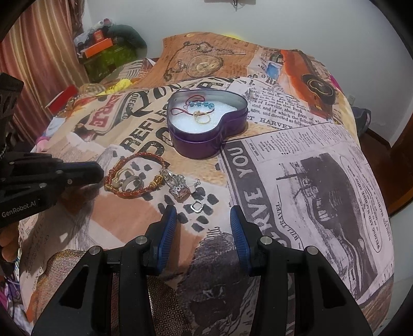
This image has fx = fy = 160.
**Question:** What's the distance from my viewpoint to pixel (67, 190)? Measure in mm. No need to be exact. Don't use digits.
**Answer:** One hundred twenty-eight millimetres.

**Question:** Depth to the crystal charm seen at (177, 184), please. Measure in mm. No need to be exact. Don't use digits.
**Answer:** One hundred forty-nine millimetres.

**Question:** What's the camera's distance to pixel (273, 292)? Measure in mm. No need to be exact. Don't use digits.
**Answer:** Forty-three millimetres.

